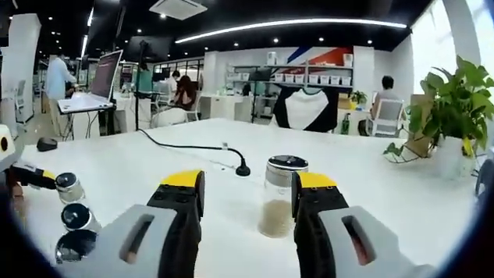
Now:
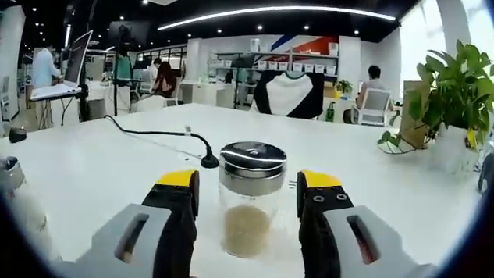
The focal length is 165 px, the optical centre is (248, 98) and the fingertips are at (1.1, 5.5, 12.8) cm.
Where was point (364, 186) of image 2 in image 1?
[370, 192]
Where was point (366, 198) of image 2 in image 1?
[369, 202]
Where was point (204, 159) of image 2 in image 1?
[238, 169]
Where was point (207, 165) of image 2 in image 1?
[241, 174]
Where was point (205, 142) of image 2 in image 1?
[240, 155]
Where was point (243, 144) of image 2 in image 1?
[280, 156]
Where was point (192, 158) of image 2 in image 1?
[227, 168]
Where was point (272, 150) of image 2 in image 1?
[299, 160]
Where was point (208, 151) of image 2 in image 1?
[242, 162]
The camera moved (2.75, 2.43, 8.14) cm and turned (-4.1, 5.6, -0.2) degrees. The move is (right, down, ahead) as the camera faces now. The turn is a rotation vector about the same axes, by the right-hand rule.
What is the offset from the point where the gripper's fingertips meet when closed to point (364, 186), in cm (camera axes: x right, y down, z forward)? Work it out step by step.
In image 1: (370, 192)
Lens distortion: too large to triangulate
Depth ~ 22.7 cm
Right of the camera ~ 22.7 cm
Down from the camera ~ 17.2 cm
From the fingertips = (right, down, depth) - fingertips = (22.7, 17.2, 22.7) - (1.1, 5.5, 12.8) = (21.6, 11.7, 9.9) cm
Between the fingers? no
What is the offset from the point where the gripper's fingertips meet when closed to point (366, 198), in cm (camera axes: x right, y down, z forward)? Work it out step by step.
In image 1: (369, 202)
Lens distortion: too large to triangulate
Depth ~ 19.0 cm
Right of the camera ~ 20.5 cm
Down from the camera ~ 17.5 cm
From the fingertips = (right, down, depth) - fingertips = (20.5, 17.5, 19.0) - (1.1, 5.5, 12.8) = (19.4, 12.0, 6.2) cm
Between the fingers? no
